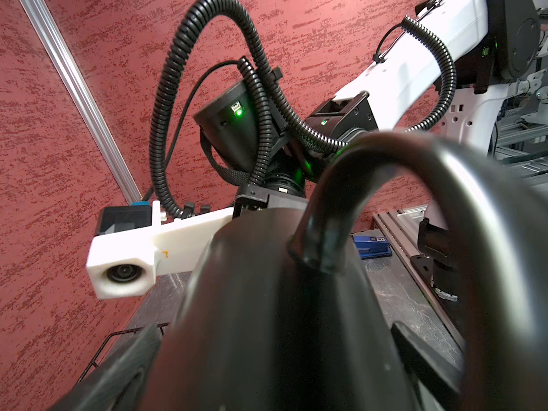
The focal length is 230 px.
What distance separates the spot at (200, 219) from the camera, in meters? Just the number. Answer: 0.144
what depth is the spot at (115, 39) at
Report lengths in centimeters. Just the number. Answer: 58.2
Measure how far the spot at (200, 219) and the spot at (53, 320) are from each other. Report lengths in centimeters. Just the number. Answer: 55.7
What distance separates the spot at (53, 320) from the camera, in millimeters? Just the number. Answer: 467
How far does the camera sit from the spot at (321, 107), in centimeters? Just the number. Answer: 26.1
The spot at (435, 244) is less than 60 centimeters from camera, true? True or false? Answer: True
